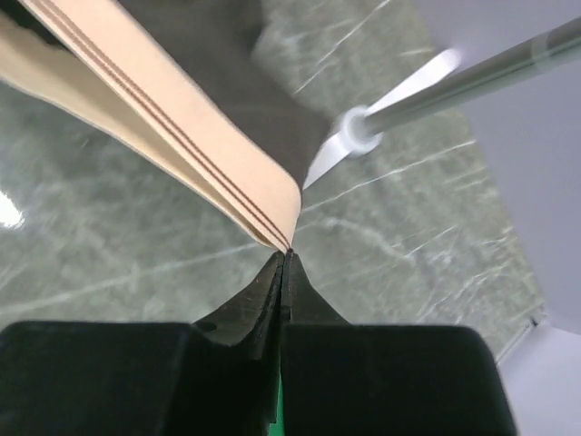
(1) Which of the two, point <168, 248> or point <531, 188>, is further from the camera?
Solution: point <531, 188>
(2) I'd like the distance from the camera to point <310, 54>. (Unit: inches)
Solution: 16.9 inches
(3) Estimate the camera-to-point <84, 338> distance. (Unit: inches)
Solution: 1.3 inches
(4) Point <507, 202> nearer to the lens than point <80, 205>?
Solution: no
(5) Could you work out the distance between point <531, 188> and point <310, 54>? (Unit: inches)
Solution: 14.6 inches
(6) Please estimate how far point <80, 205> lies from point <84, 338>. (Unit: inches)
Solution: 14.5 inches
